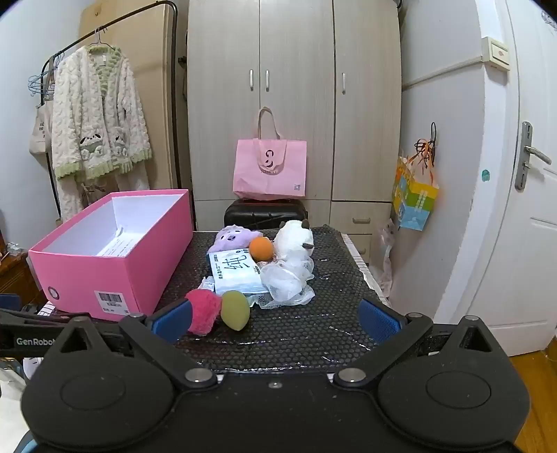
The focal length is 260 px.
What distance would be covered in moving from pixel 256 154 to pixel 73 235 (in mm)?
867

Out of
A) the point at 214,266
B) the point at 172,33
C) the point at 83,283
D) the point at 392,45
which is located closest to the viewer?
the point at 83,283

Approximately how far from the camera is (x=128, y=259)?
0.265 m

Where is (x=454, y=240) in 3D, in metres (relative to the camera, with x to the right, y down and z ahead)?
(0.595, -0.007, 0.704)

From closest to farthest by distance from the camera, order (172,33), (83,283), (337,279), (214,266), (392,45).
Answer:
(83,283)
(214,266)
(337,279)
(392,45)
(172,33)

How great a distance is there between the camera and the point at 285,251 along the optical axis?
0.434 meters

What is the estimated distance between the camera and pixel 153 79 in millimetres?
1078

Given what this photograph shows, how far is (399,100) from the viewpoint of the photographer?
3.394 ft

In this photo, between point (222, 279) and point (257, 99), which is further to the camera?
point (257, 99)

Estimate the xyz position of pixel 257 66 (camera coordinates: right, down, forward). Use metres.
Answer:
(-0.076, -0.807, 0.989)

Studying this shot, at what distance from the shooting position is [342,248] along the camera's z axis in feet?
1.695

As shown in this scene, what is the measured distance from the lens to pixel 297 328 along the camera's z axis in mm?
319

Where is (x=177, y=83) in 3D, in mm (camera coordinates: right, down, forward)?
(-547, -899, 1197)

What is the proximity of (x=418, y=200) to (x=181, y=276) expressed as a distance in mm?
825

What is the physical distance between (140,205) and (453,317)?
3.510 feet

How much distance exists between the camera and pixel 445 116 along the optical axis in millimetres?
706

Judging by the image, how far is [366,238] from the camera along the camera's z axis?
54.05 inches

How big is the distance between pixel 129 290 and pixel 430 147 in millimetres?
1027

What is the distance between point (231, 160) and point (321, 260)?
87.8 centimetres

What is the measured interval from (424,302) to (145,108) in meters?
1.634

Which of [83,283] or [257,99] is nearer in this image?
[83,283]

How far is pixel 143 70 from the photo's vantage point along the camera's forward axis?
104.8cm
